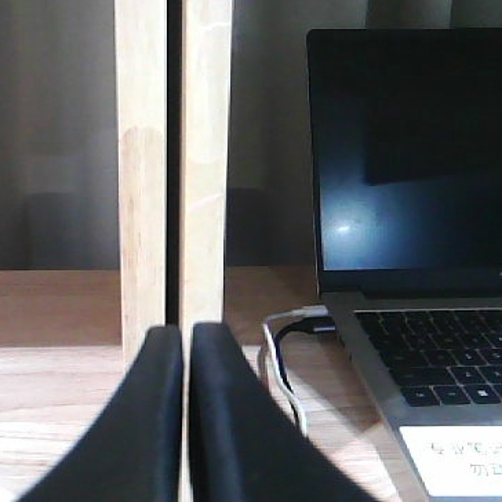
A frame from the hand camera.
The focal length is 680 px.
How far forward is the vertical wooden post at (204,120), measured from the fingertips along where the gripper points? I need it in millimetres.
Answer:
150 mm
